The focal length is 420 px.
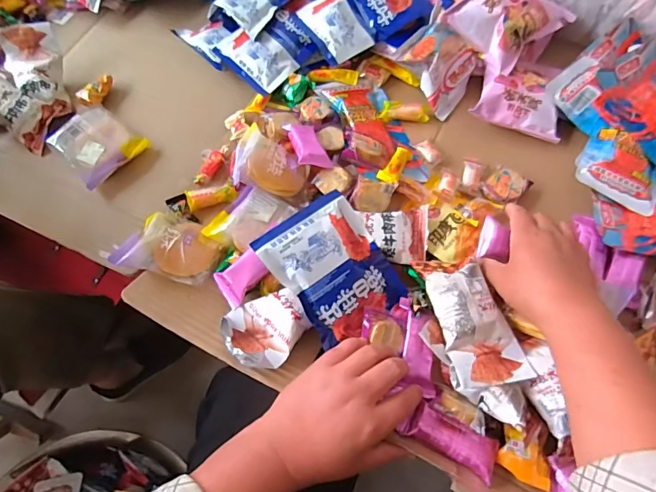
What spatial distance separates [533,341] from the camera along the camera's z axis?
16.92 inches

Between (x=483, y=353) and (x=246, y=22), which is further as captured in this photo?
(x=246, y=22)

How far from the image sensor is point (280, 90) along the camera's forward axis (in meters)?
0.593

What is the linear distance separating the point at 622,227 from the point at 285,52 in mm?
484

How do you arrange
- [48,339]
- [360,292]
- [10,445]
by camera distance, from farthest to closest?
[10,445] > [48,339] > [360,292]

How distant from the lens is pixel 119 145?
552 millimetres

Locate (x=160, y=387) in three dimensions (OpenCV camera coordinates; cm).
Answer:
(-35.9, 30.3, 89.7)

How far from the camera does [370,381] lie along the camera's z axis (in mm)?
367

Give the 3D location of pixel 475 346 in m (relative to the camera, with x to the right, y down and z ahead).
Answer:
(0.143, 0.097, 0.407)

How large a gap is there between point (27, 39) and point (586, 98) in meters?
0.771

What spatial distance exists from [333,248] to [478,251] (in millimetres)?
170

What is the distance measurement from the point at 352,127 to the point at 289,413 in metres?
0.360

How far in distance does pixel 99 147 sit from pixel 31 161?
0.386 ft

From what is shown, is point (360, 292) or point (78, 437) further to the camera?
point (78, 437)

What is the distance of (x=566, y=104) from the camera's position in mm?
546

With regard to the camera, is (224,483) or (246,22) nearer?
(224,483)

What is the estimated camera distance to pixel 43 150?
23.00 inches

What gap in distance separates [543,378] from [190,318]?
14.12 inches

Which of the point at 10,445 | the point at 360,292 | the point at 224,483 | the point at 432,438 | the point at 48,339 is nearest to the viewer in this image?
the point at 224,483

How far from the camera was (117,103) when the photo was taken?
611 millimetres

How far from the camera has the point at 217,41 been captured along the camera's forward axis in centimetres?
61.7

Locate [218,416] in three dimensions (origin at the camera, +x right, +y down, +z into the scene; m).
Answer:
(-0.113, 0.176, 0.433)

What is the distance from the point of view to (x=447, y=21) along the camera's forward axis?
0.549 metres
